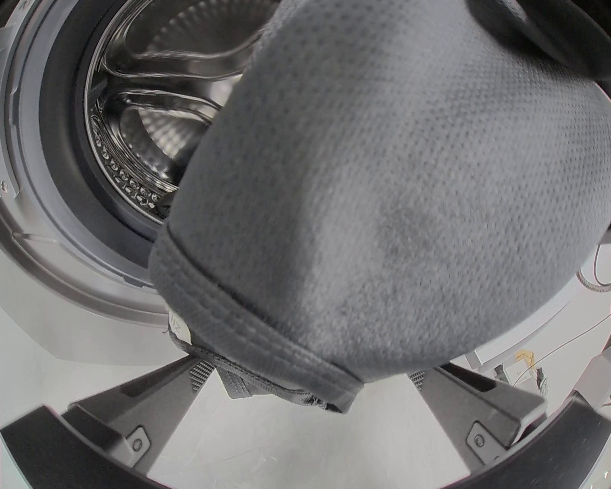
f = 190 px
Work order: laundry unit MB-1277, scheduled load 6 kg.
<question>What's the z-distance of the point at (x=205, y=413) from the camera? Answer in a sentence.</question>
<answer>Its depth is about 29 cm.</answer>
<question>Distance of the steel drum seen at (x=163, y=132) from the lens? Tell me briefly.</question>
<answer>Around 29 cm.</answer>
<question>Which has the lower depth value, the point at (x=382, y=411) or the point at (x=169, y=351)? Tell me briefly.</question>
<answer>Looks like the point at (x=169, y=351).</answer>
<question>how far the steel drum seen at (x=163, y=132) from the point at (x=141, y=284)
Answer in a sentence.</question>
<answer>I get 32 cm.</answer>
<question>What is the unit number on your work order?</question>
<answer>The unit number is MB-1277.</answer>
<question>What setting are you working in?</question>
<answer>In front of an open washing machine or dryer</answer>
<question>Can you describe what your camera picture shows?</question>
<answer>A grey piece of fabric with a stitched hem hangs close to the camera, partly covering the round opening of a machine with a metal drum, while two gripper fingers show at the bottom.</answer>
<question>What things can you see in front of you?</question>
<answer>I can see a grey textured piece of fabric, an open front-loading machine with a shiny metal drum, and two dark gripper fingers.</answer>
